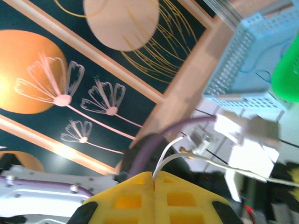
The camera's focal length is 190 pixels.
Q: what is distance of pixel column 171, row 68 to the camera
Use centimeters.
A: 70.9 cm.
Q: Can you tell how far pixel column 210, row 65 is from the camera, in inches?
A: 29.5 in.
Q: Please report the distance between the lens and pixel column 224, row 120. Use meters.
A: 0.186 m.
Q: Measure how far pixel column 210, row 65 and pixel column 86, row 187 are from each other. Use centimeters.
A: 66.5 cm.
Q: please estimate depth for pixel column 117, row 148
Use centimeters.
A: 71.6 cm.
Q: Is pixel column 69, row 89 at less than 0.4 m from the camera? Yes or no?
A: No.
